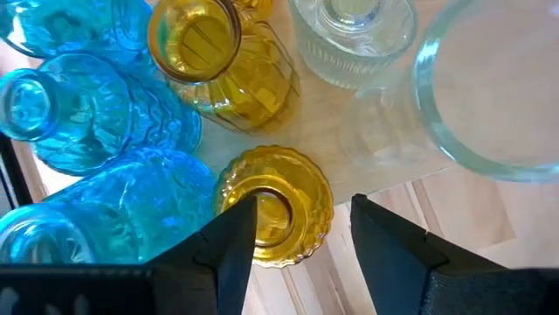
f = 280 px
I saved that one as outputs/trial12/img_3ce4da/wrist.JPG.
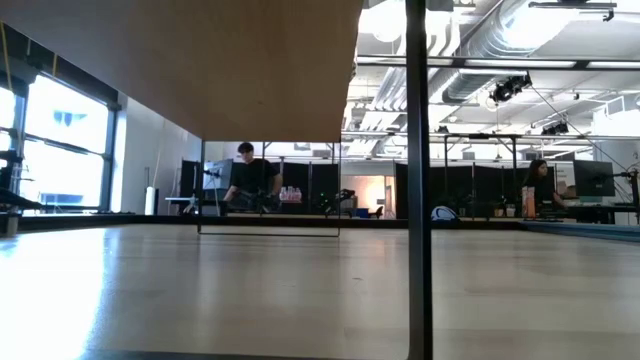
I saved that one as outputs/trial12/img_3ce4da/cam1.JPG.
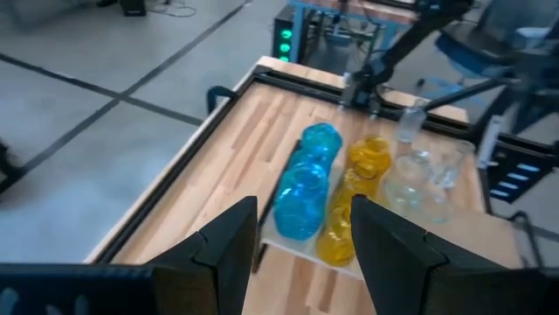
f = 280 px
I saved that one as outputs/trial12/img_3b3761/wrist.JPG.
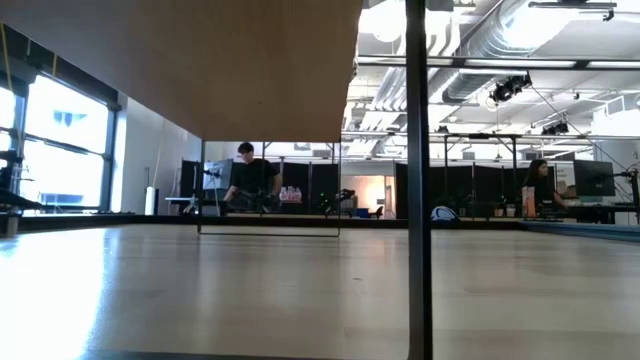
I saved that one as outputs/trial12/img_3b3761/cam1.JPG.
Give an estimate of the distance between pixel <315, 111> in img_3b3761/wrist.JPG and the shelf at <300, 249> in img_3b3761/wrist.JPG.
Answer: 0.565 m
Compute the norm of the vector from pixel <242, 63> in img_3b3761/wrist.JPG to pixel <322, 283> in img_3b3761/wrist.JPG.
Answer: 2.571 m
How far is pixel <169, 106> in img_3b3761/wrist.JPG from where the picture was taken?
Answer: 2.210 m
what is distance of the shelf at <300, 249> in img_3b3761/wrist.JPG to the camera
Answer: 0.419 m
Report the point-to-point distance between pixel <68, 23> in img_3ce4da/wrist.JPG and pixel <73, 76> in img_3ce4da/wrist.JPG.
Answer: 0.038 m
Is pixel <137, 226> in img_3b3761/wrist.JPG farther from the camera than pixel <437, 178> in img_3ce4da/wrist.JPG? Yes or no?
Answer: Yes
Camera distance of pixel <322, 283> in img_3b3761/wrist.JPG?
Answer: 0.533 m
